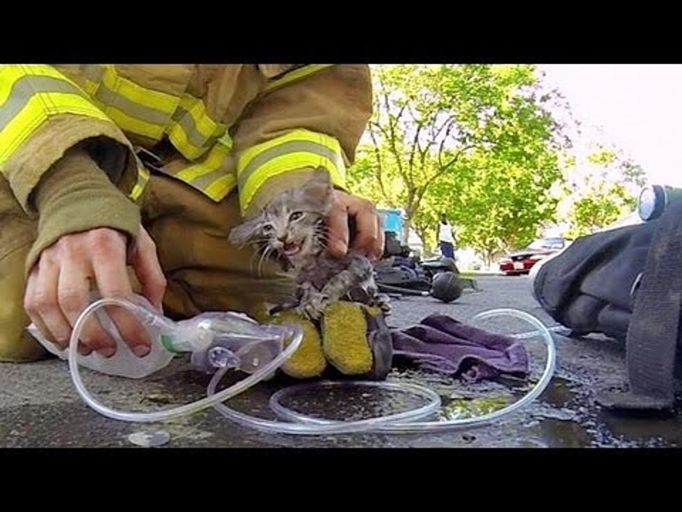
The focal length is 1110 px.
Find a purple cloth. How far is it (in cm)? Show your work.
Pixel: (459, 350)
Opposite edges: (391, 337), (527, 362)
Size in pixels = sqrt((527 - 391)**2 + (362 - 337)**2) = 138 px
Physical size ~ 12.4 cm
Distance from the camera = focal length * physical size / size in pixels = 1110 * 12.4 / 138 = 99.7 cm
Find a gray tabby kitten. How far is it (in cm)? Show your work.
Pixel: (309, 247)
Opposite edges: (271, 201), (384, 311)
Size in pixels = sqrt((384 - 271)**2 + (311 - 201)**2) = 158 px
Physical size ~ 14.2 cm
Distance from the camera = focal length * physical size / size in pixels = 1110 * 14.2 / 158 = 99.8 cm
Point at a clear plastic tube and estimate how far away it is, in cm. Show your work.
Pixel: (305, 420)
Opposite edges: (72, 378), (538, 396)
Size in pixels = sqrt((538 - 72)**2 + (396 - 378)**2) = 466 px
Physical size ~ 33.5 cm
Distance from the camera = focal length * physical size / size in pixels = 1110 * 33.5 / 466 = 79.8 cm
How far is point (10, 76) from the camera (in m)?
0.896
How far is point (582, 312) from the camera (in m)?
1.091
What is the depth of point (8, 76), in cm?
89.7
